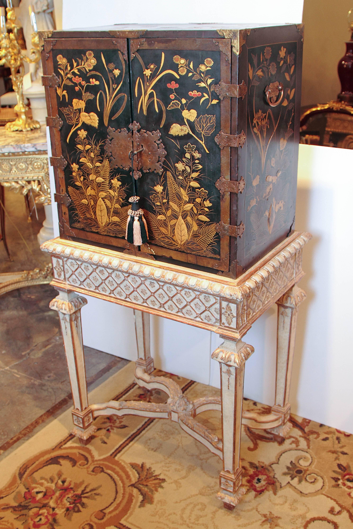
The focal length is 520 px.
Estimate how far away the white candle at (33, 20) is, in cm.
318.4
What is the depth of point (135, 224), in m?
1.629
